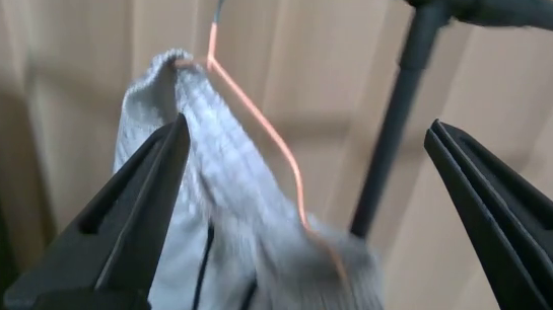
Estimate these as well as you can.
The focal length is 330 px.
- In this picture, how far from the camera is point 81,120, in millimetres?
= 477
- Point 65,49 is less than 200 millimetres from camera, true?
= No.
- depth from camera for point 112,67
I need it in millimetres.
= 441
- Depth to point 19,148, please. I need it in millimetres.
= 483
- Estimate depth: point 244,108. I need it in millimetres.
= 501
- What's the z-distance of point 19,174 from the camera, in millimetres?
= 503
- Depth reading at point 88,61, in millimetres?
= 437
